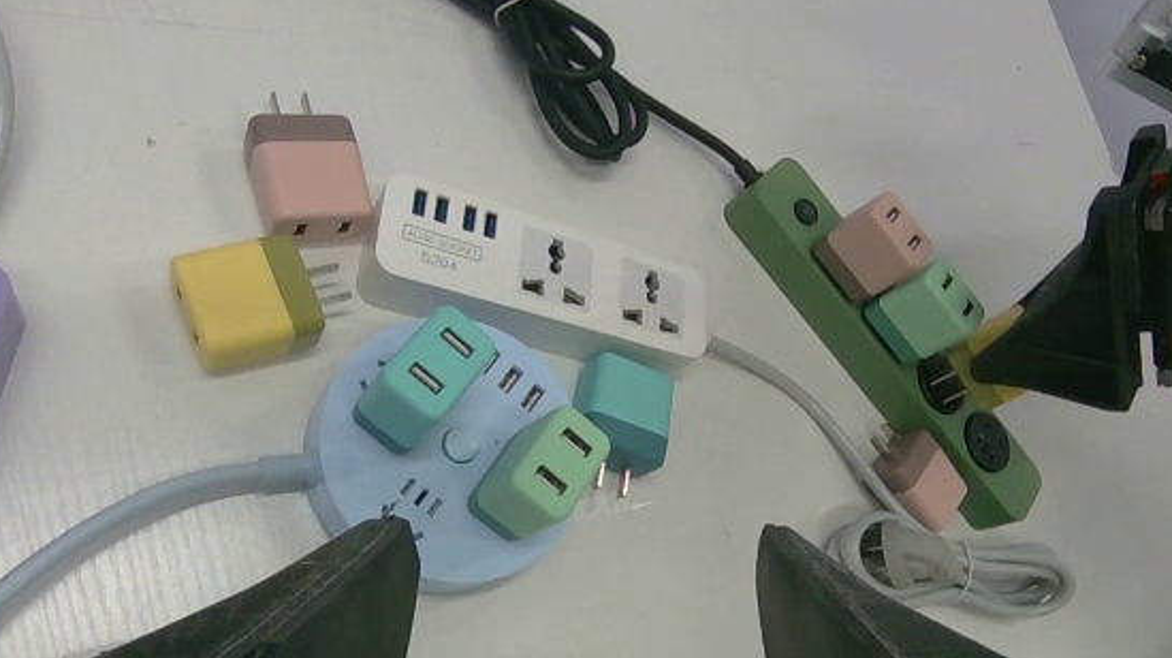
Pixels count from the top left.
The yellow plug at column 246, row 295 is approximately 5 cm in width.
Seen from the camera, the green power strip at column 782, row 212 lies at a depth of 45 cm.
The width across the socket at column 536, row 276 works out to 5 cm.
